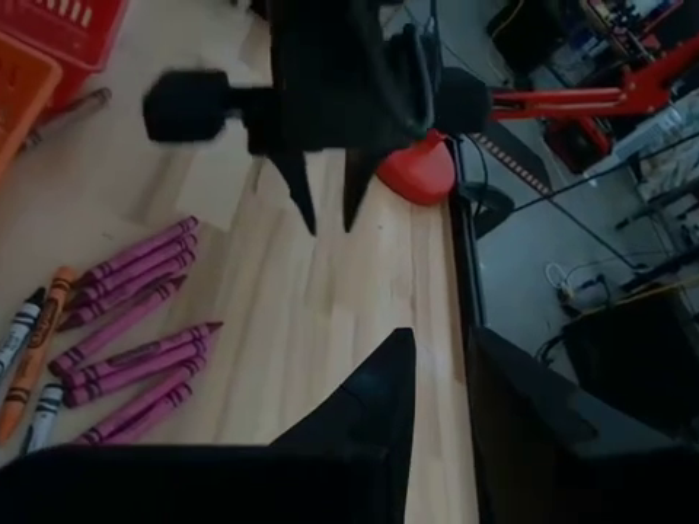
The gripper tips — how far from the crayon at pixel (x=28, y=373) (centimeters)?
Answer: 21.8 centimeters
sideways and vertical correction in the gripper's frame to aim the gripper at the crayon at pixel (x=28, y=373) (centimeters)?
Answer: 18.5 centimeters to the left / 7.0 centimeters down
